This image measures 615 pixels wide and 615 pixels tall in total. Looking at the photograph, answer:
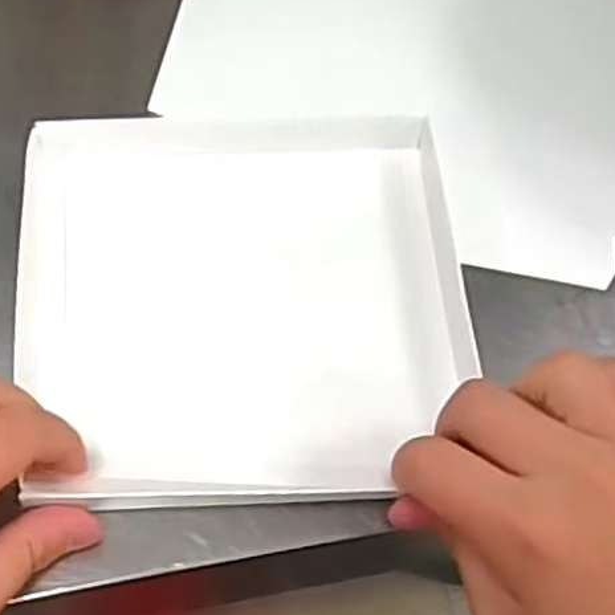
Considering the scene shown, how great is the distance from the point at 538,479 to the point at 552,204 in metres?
0.19

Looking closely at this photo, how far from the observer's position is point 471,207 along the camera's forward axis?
1.409ft

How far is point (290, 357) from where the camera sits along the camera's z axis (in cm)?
37.7

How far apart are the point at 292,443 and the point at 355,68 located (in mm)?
214

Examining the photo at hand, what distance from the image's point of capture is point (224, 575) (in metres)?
1.05

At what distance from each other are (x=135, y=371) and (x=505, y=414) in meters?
0.15

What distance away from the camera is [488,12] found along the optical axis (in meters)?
0.50

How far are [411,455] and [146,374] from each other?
0.12 metres

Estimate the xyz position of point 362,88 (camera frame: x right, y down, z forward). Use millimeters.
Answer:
(25, -105, 465)

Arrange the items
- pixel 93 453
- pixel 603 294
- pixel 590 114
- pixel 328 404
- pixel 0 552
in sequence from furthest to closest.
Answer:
pixel 590 114, pixel 603 294, pixel 328 404, pixel 93 453, pixel 0 552

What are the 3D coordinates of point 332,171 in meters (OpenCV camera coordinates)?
(0.009, -0.060, 0.423)

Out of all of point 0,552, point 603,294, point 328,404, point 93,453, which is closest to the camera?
point 0,552

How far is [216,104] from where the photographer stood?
1.474 ft

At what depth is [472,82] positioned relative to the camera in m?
0.47

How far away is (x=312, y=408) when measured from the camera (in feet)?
1.18

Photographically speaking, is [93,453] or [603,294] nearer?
[93,453]

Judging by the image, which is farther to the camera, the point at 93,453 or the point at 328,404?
the point at 328,404

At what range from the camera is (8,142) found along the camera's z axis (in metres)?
0.42

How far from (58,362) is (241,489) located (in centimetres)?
9.1

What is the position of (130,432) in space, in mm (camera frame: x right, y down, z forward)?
(-70, 49, 341)

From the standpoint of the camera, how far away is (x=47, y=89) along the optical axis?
0.46 metres

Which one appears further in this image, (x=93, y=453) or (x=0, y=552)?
(x=93, y=453)

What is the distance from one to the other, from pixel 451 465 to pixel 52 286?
0.599 feet
